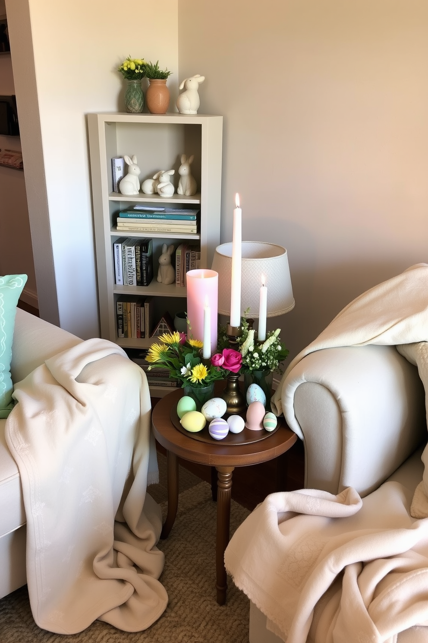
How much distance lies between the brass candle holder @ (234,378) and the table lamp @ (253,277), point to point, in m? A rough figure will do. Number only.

0.4

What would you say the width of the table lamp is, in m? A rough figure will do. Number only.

0.3

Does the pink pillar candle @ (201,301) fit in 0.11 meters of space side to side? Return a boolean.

true

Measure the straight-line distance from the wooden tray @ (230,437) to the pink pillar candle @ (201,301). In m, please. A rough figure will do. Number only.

0.4

